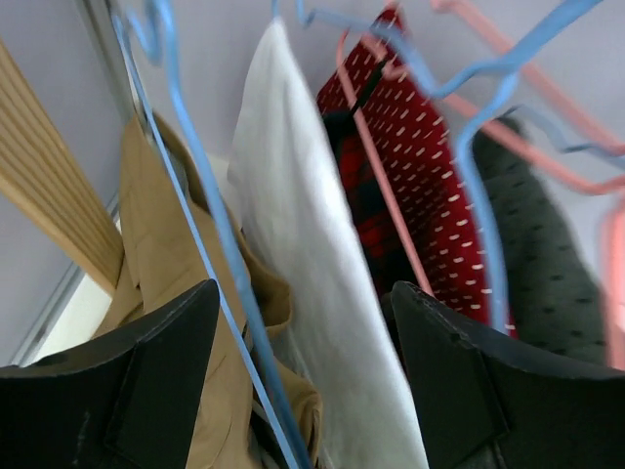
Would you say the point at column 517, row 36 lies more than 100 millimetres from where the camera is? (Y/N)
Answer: Y
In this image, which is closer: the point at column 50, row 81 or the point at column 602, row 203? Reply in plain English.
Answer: It looks like the point at column 50, row 81 is nearer.
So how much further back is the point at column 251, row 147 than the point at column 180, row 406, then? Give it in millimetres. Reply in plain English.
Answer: Approximately 271 millimetres.
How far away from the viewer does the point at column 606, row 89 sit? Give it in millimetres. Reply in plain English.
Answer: 357 millimetres or so.
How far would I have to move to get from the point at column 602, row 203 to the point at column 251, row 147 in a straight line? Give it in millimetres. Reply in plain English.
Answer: I'd say 456 millimetres.
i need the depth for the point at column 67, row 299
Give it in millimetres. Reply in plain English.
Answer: About 530 millimetres from the camera.
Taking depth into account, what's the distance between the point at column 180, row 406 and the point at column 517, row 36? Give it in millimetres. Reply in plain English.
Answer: 398 millimetres
